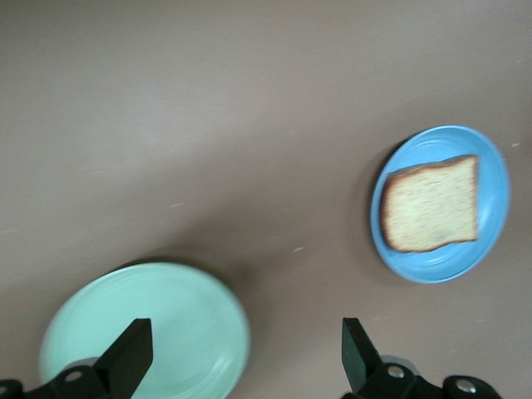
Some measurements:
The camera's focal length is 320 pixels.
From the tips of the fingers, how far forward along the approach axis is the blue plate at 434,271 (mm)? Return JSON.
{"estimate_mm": 256}
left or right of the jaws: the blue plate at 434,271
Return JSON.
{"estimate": "right"}
